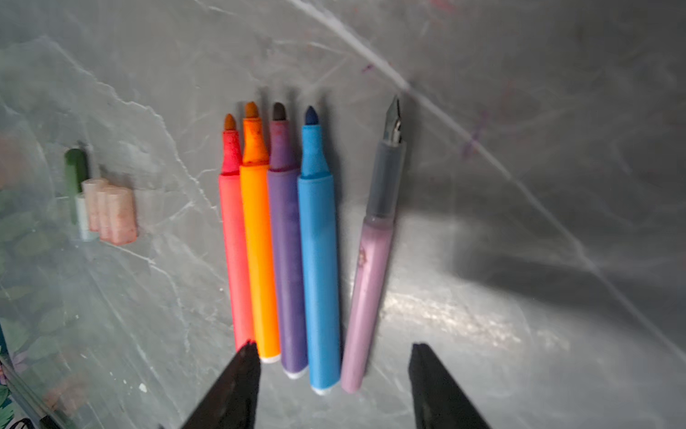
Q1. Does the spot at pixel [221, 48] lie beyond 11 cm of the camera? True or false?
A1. True

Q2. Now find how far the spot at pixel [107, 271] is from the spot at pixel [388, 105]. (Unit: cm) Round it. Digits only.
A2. 28

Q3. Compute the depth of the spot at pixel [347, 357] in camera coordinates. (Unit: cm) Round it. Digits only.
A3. 14

